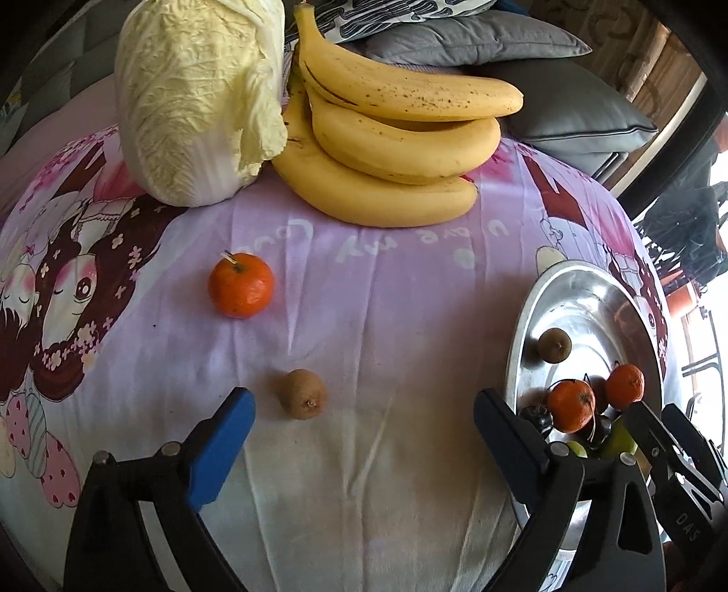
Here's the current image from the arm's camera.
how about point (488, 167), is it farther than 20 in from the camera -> No
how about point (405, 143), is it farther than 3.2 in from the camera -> Yes
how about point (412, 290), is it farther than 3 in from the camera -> Yes
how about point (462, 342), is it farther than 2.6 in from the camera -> Yes
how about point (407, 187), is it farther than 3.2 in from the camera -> Yes
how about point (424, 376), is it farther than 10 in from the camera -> No
